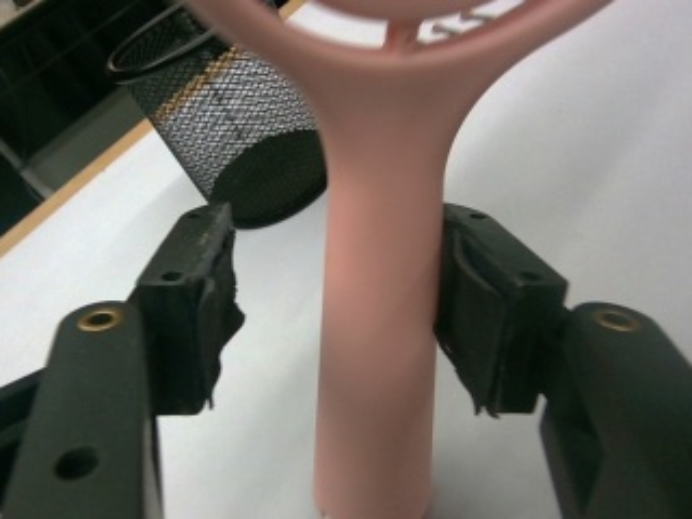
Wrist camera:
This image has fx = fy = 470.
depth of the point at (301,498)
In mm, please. approximately 147 millimeters
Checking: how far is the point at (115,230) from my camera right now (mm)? approximately 308 millimeters
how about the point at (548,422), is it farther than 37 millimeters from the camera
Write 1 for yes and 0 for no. 1
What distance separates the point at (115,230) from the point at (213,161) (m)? approximately 0.116 meters
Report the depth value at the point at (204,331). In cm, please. approximately 8.0 centimeters
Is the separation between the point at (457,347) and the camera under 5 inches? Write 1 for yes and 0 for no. 1
